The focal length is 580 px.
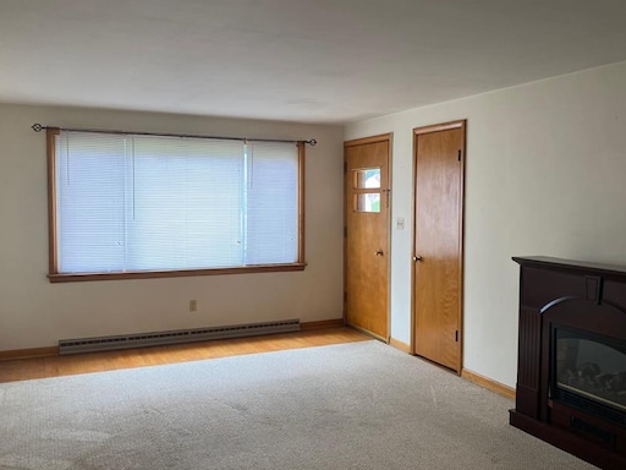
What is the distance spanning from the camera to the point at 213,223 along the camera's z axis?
6.00 m

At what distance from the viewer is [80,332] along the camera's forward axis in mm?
5490

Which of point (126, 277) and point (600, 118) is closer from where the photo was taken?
point (600, 118)

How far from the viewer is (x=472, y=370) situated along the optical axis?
4621 mm

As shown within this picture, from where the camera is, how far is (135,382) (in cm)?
461

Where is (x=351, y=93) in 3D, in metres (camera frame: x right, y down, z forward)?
(0.30, -1.09, 4.46)

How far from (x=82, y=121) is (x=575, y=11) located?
436cm

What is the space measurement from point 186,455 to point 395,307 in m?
2.89

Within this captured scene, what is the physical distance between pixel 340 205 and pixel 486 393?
290 centimetres

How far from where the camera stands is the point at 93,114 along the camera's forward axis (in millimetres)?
5430

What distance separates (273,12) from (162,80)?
1730mm

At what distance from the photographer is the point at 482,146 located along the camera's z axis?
4.46 m

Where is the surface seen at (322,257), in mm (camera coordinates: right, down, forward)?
(104, 254, 6533)

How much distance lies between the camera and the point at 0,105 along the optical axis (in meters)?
5.13

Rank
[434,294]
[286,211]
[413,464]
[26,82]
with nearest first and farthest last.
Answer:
[413,464]
[26,82]
[434,294]
[286,211]

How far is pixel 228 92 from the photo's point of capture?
4.47m

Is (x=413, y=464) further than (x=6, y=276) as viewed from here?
No

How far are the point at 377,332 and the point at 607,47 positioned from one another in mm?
3691

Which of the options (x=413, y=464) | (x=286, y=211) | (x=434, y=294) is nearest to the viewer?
(x=413, y=464)

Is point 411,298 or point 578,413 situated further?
point 411,298

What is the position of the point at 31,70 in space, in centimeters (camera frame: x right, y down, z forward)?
(-181, -106, 376)

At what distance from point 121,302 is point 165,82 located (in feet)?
7.98

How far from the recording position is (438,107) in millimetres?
4932
